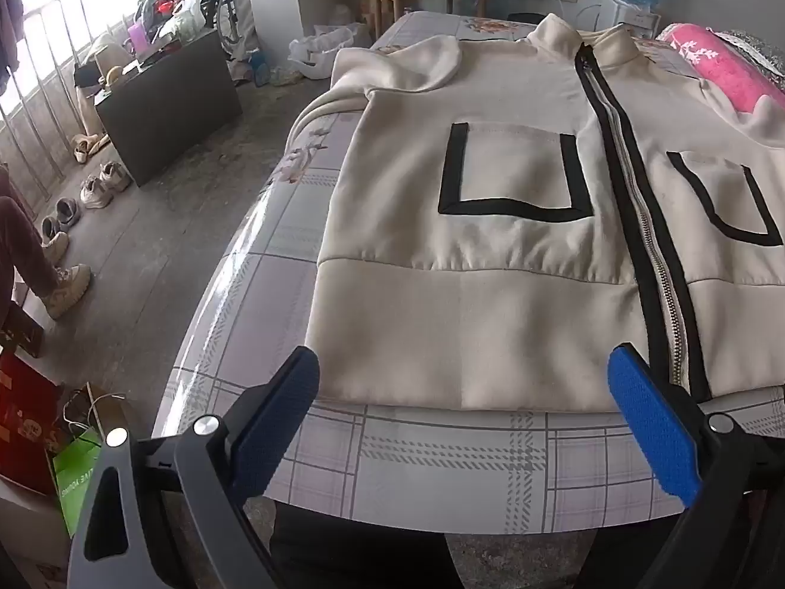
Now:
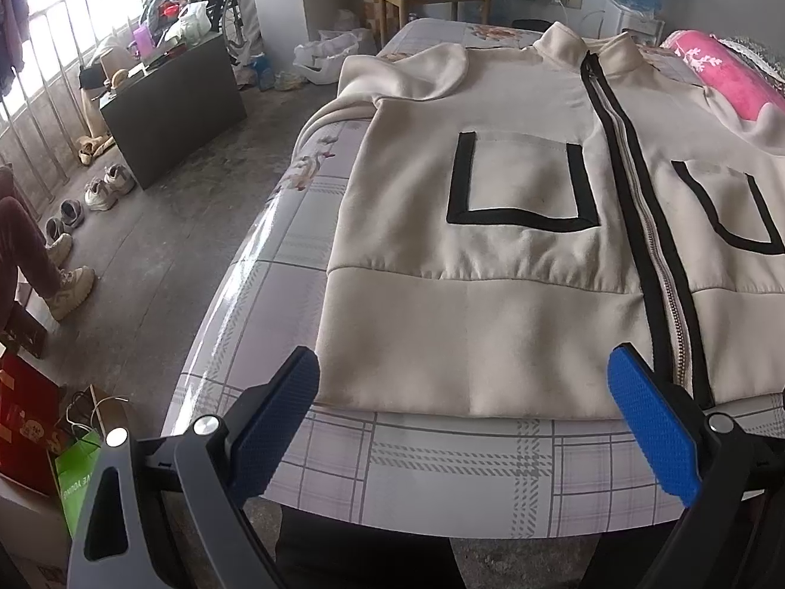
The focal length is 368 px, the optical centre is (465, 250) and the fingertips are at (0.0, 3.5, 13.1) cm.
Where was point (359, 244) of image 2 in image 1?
[350, 236]
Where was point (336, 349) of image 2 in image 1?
[328, 341]
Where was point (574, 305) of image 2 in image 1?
[568, 296]
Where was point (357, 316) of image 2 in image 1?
[348, 308]
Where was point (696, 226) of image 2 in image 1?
[692, 219]
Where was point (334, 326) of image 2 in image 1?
[325, 317]
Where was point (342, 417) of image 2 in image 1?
[333, 410]
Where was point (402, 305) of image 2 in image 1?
[394, 296]
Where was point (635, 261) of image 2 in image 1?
[630, 251]
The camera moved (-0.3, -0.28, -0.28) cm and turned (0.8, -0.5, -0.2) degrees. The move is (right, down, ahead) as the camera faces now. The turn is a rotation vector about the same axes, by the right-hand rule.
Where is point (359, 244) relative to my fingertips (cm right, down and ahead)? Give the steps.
Match in image 1: (350, 236)
Lens distortion: small
Without the rotation = (350, 236) rotated by (-0.8, 0.5, 0.2) degrees = (354, 241)
Disparity in x = 354 - 359 = -5 px, too small to triangulate
Depth by eye ~ 24.4 cm
Right of the camera ~ -7.2 cm
Down from the camera ~ -0.4 cm
Offset = (right, down, depth) - fingertips = (-7.2, -0.4, 24.4) - (0.0, 3.5, 13.1) = (-7.2, -3.9, 11.3) cm
Between the fingers? no
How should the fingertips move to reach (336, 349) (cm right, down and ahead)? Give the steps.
Match in image 1: (328, 341)
Lens distortion: small
Without the rotation = (328, 341) rotated by (-0.8, 0.5, 0.2) degrees = (331, 346)
Disparity in x = 331 - 336 = -5 px, too small to triangulate
Depth by eye ~ 20.3 cm
Right of the camera ~ -7.6 cm
Down from the camera ~ 5.9 cm
Offset = (right, down, depth) - fingertips = (-7.6, 5.9, 20.3) - (0.0, 3.5, 13.1) = (-7.6, 2.4, 7.2) cm
Between the fingers? no
